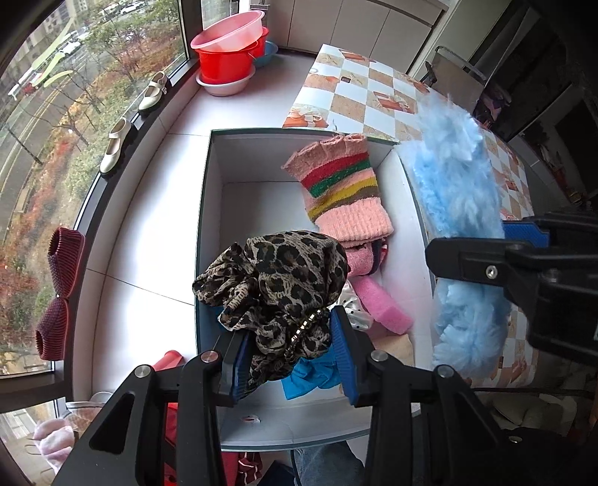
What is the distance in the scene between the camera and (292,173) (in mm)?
247

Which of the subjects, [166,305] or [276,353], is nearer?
[276,353]

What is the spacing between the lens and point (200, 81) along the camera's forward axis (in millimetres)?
883

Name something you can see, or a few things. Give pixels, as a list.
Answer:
- open white cardboard box [215, 209]

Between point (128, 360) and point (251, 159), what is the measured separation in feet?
2.904

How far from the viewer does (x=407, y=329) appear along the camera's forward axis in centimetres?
20.2

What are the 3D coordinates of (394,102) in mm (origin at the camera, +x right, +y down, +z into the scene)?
(218, -328, 381)

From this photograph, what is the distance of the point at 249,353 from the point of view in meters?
0.089

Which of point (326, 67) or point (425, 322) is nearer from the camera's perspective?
point (425, 322)

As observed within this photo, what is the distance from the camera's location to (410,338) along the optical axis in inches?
8.12

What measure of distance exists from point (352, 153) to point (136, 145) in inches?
36.38

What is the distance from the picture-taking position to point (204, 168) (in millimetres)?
175

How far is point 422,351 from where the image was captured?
0.185 metres

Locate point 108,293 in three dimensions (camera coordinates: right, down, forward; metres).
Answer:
(-0.742, 0.153, 0.688)

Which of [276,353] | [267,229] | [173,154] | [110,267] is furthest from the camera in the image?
[173,154]

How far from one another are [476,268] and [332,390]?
21.8cm

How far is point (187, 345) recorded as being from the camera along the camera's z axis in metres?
0.702

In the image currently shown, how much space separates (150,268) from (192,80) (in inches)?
39.54
